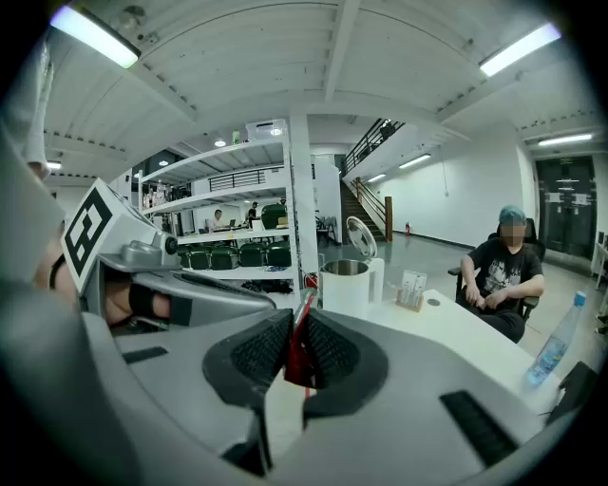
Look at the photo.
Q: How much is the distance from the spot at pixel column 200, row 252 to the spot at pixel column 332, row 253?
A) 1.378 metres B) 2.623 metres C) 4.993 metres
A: B
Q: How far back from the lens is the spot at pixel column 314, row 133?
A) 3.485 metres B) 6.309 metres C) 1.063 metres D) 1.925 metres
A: B
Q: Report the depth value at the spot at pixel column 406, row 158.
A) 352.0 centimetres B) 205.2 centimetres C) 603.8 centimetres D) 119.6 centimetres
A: A
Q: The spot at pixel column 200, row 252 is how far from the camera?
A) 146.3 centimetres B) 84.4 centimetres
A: A
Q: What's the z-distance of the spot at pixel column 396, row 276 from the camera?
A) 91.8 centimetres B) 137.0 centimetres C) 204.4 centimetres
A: C
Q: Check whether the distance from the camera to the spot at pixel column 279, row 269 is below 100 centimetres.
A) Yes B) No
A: B
